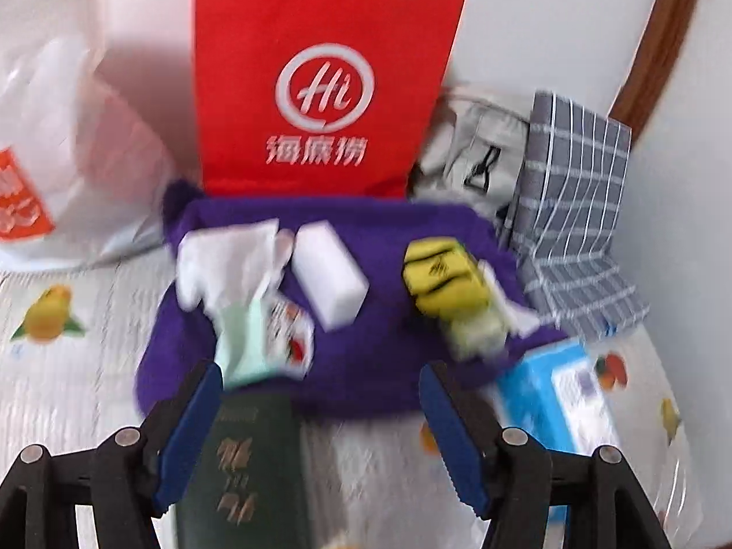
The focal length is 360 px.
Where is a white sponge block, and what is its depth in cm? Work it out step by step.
Pixel: (330, 278)
Edges: (301, 226), (354, 320)
Size in the image = sqrt((354 - 301)^2 + (320 - 226)^2) = 108 px
Actual size: about 9.4 cm
Depth = focal length * actual size / size in the image = 360 * 9.4 / 108 = 31.3 cm
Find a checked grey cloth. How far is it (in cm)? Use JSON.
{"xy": [576, 197], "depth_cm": 36.0}
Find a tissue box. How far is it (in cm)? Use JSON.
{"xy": [558, 393], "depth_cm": 23.9}
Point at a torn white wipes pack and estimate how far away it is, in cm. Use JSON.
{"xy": [240, 301], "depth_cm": 26.0}
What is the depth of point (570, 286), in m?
0.385
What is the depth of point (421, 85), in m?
0.291
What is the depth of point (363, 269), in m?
0.362
